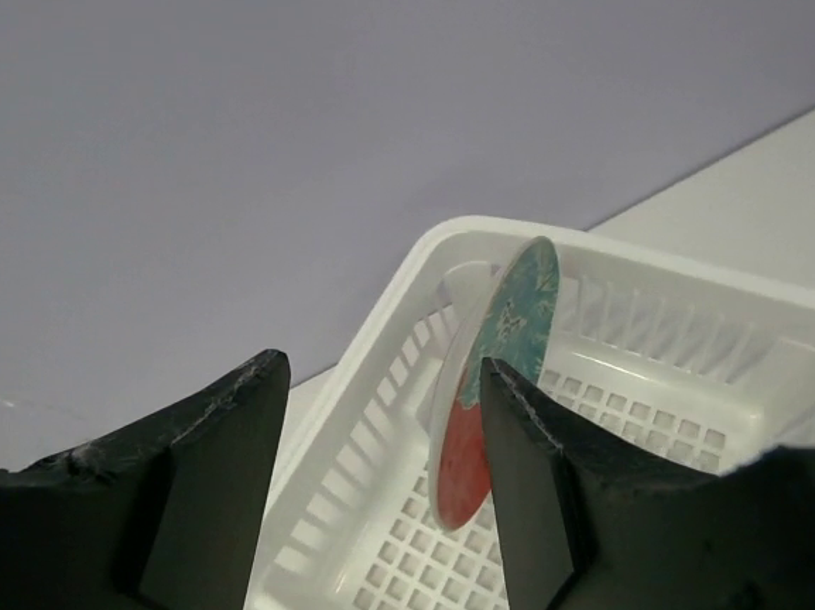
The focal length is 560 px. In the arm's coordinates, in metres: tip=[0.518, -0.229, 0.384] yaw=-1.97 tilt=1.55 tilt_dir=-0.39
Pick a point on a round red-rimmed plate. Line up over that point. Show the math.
Round red-rimmed plate: pixel (507, 328)
Going straight down, the gripper lands at: (486, 605)
Gap right in the picture ≈ 0.039 m
Gap up in the picture ≈ 0.162 m
Picture right, in the arm's axes = (cos(yaw), sin(yaw)) = (cos(-1.97), sin(-1.97)) = (-0.389, -0.921)
Picture up, in the arm's axes = (-sin(yaw), cos(yaw)) = (0.921, -0.389)
Move = gap right × picture right + gap up × picture up = 0.039 × (-0.389, -0.921) + 0.162 × (0.921, -0.389) = (0.134, -0.099) m
New position = tip + move = (0.518, -0.229) + (0.134, -0.099) = (0.652, -0.328) m
Length of the move = √(0.134² + (-0.099)²) = 0.167 m
Lined up to begin with (within 0.02 m)? 0.167 ≥ 0.02, so no
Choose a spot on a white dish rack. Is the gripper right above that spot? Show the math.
White dish rack: pixel (708, 365)
Going straight down, the gripper lands at: (486, 605)
Gap right in the picture ≈ 0.194 m
Gap up in the picture ≈ 0.160 m
Picture right, in the arm's axes = (cos(yaw), sin(yaw)) = (cos(-1.97), sin(-1.97)) = (-0.389, -0.921)
Picture up, in the arm's axes = (-sin(yaw), cos(yaw)) = (0.921, -0.389)
Move = gap right × picture right + gap up × picture up = 0.194 × (-0.389, -0.921) + 0.160 × (0.921, -0.389) = (0.072, -0.241) m
New position = tip + move = (0.518, -0.229) + (0.072, -0.241) = (0.590, -0.470) m
Length of the move = √(0.072² + (-0.241)²) = 0.252 m
Lined up (within 0.02 m)? 0.252 ≥ 0.02, so no
